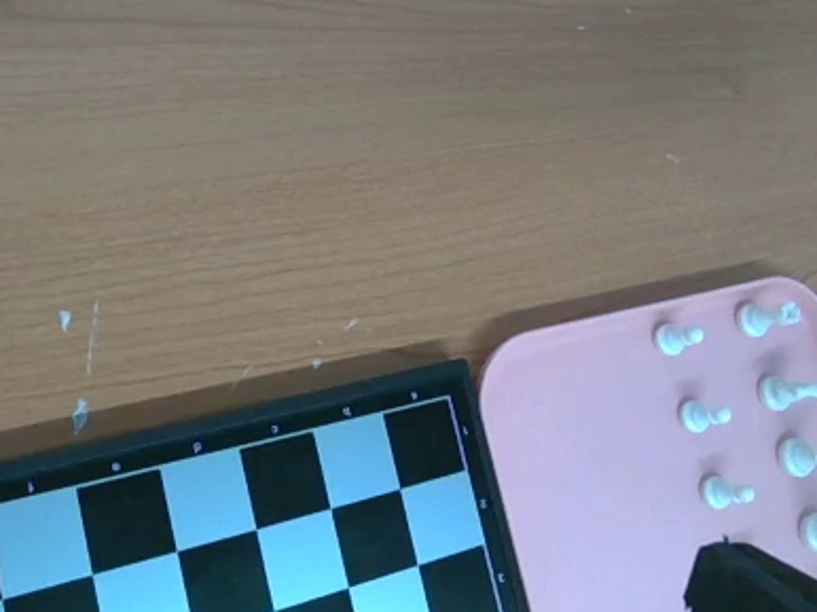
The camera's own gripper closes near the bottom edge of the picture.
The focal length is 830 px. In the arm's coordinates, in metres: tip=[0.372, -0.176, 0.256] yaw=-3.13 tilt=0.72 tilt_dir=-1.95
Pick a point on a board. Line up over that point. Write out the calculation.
Board: pixel (204, 570)
Going straight down, the gripper lands at: (106, 518)
Error right in the picture ≈ 0.037 m
Error up in the picture ≈ -0.019 m
Picture right, in the arm's axes = (cos(yaw), sin(yaw)) = (cos(-3.13), sin(-3.13)) = (-1.000, -0.012)
Picture up, in the arm's axes = (-sin(yaw), cos(yaw)) = (0.012, -1.000)
Move = error right · picture right + error up · picture up = 0.037 · (-1.000, -0.012) + (-0.019) · (0.012, -1.000) = (-0.037, 0.019) m
Goal = tip + move = (0.372, -0.176) + (-0.037, 0.019) = (0.335, -0.157) m
Length of the move = √((-0.037)² + 0.019²) = 0.042 m
Lined up already (within 0.02 m)? 0.042 ≥ 0.02, so no
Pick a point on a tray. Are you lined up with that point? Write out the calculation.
Tray: pixel (583, 589)
Going straight down, the gripper lands at: (106, 518)
Error right in the picture ≈ 0.215 m
Error up in the picture ≈ -0.033 m
Picture right, in the arm's axes = (cos(yaw), sin(yaw)) = (cos(-3.13), sin(-3.13)) = (-1.000, -0.012)
Picture up, in the arm's axes = (-sin(yaw), cos(yaw)) = (0.012, -1.000)
Move = error right · picture right + error up · picture up = 0.215 · (-1.000, -0.012) + (-0.033) · (0.012, -1.000) = (-0.215, 0.030) m
Goal = tip + move = (0.372, -0.176) + (-0.215, 0.030) = (0.157, -0.146) m
Length of the move = √((-0.215)² + 0.030²) = 0.217 m
Lined up (within 0.02 m)? 0.217 ≥ 0.02, so no
